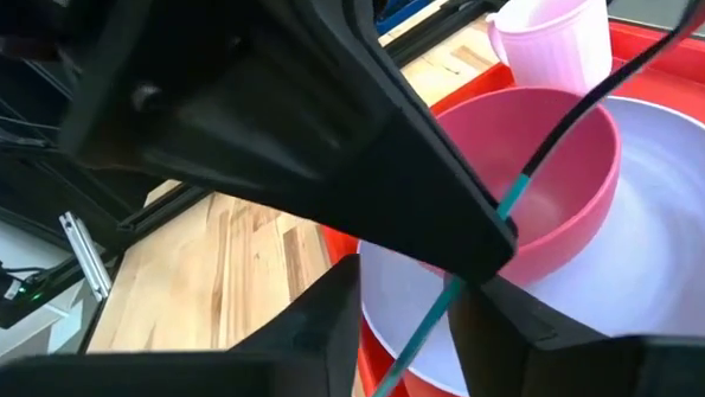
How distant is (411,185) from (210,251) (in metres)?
0.510

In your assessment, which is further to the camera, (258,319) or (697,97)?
(258,319)

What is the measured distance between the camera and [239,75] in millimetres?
67

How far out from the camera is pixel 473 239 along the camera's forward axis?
0.238ft

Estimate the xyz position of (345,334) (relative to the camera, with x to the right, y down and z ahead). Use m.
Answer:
(-0.001, 0.026, 0.073)

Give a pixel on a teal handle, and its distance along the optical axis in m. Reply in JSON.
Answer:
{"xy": [453, 290], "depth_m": 0.090}

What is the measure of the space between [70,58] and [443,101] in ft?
1.358

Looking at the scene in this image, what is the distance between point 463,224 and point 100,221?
73.2 centimetres

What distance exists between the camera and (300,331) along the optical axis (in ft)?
0.206

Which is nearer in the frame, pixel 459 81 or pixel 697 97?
pixel 697 97

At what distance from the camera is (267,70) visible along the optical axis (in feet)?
0.218

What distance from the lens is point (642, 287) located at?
21.6 centimetres

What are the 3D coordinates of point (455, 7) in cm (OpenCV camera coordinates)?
(17.2, -31.7, 63.4)

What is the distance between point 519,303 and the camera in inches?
2.77

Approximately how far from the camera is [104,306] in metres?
0.587

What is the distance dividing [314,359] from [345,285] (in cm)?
3.0

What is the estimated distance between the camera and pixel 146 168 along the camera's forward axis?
70 millimetres

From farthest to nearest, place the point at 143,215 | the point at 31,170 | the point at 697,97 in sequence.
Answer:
1. the point at 143,215
2. the point at 31,170
3. the point at 697,97
